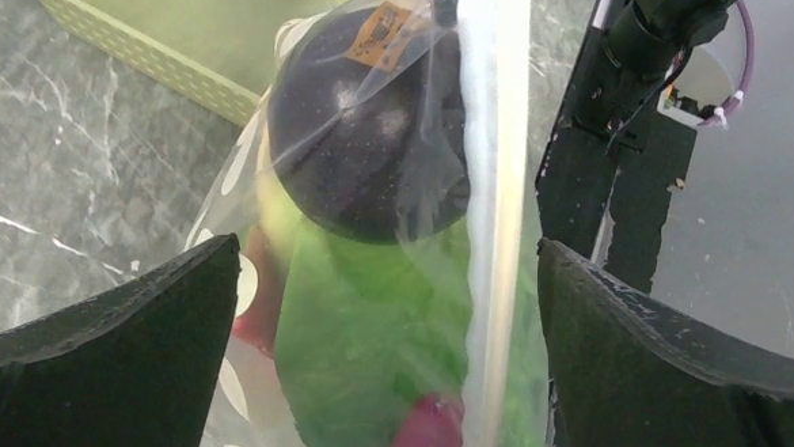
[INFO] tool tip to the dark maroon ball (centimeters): 3.7
